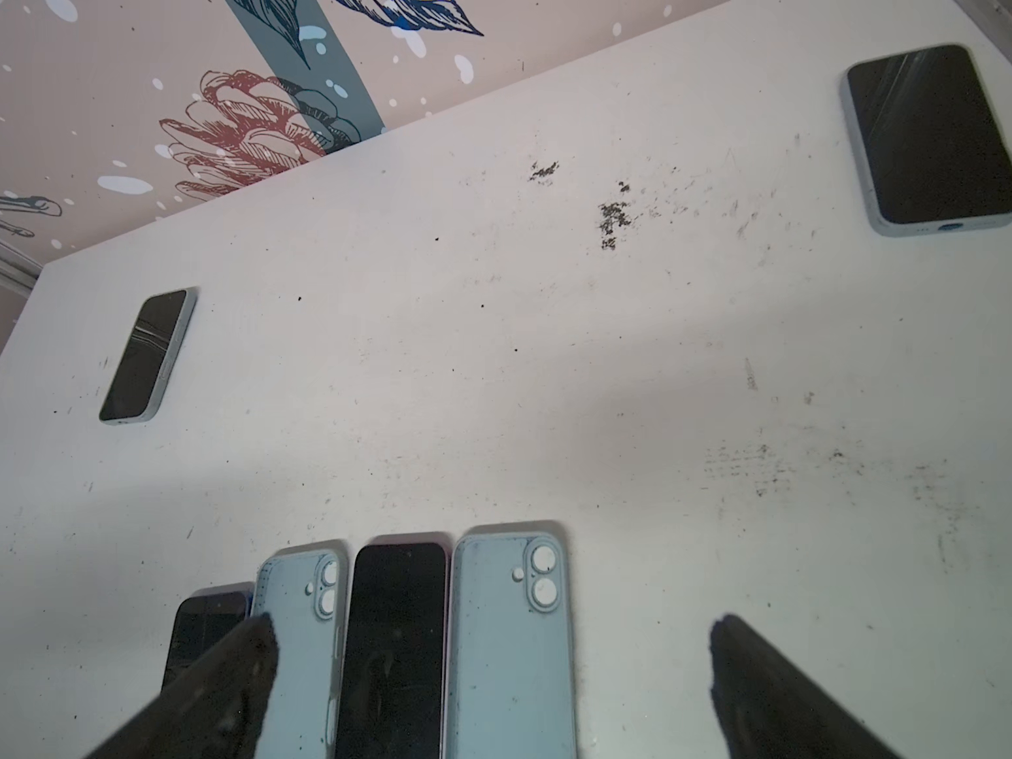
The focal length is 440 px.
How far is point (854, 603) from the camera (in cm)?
22.4
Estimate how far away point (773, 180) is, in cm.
33.4
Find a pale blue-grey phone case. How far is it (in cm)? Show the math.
Location: (510, 684)
Opposite edges: (450, 657), (571, 657)
Size in the image = 571 - 450 = 121 px
Physical size ~ 7.5 cm
Distance from the camera = focal length * physical size / size in the image = 440 * 7.5 / 121 = 27.3 cm
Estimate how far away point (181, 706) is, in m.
0.069
